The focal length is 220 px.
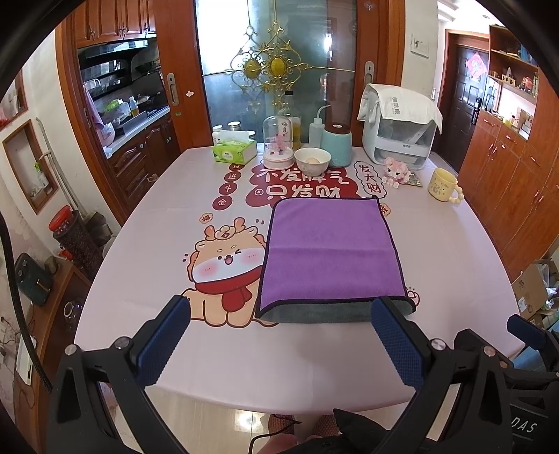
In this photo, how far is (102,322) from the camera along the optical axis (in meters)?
0.330

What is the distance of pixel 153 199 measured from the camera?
0.613 metres

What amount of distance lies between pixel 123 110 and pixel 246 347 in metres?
1.888

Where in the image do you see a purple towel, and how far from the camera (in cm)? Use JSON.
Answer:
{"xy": [332, 248], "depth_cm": 44.9}

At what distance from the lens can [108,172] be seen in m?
1.017

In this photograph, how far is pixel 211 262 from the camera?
1.450 ft

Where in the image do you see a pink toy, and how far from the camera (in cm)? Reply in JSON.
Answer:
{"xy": [395, 171], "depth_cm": 58.1}

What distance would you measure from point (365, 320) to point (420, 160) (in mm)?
677

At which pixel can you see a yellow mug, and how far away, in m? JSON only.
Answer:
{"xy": [444, 185], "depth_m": 0.520}

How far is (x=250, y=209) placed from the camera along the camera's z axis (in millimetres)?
552

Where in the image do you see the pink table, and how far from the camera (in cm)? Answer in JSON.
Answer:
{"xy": [140, 265], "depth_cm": 43.6}

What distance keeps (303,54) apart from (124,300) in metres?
0.952

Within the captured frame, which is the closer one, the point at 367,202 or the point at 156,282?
the point at 156,282

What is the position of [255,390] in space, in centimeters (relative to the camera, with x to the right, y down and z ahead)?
(-3.5, 23.9, 27.1)

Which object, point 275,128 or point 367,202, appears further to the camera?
point 275,128

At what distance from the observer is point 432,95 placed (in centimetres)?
57.5

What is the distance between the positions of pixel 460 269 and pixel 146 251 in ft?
2.587

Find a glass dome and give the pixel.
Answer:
[278,143]

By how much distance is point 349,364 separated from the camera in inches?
11.48

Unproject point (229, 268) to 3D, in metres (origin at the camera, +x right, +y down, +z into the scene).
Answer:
(-0.099, 0.065, 0.430)

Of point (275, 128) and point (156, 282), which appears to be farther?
point (275, 128)

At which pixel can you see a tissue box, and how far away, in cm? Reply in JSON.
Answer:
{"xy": [234, 150], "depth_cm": 68.0}

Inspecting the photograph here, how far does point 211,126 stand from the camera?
0.814 meters
